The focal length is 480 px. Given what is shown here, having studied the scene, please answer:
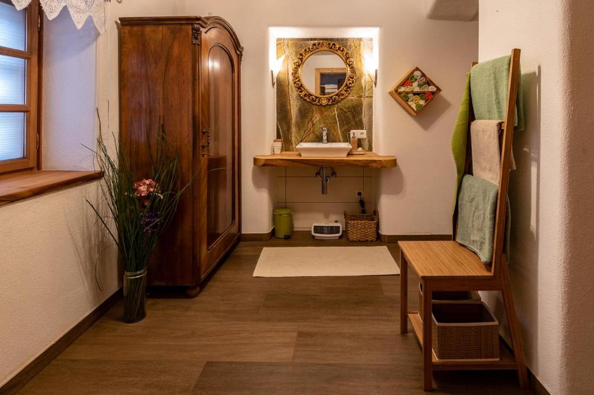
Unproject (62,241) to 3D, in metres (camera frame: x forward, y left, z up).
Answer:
(2.24, 1.09, -0.21)

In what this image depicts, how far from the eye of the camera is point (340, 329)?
97.0 inches

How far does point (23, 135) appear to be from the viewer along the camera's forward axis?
239 centimetres

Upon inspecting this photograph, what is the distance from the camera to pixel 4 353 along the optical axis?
180cm

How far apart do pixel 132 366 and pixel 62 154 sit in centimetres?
117

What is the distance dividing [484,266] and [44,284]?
6.04 ft

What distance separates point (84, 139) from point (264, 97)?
7.07ft

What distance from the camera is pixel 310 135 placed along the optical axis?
4875mm

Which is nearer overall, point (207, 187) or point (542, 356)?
point (542, 356)

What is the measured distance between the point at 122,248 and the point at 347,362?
130cm

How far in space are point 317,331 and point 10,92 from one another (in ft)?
6.11

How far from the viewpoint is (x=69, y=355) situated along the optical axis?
2.18 metres

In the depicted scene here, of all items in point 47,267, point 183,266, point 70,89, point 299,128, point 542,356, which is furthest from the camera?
point 299,128

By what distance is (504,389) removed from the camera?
1857 mm

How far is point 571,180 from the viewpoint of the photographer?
1569 mm

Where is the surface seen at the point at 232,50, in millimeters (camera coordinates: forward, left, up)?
(3912, 524, 1197)

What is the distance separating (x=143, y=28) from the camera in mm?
2854

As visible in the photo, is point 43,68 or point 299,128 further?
point 299,128

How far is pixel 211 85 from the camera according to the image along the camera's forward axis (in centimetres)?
323

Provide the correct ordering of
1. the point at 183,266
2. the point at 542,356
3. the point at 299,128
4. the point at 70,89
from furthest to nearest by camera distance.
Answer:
the point at 299,128, the point at 183,266, the point at 70,89, the point at 542,356

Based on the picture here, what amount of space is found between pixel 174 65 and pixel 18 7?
1.12 metres

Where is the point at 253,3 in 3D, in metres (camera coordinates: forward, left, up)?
(4.37, 0.40, 1.76)

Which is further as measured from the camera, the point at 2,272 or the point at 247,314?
the point at 247,314
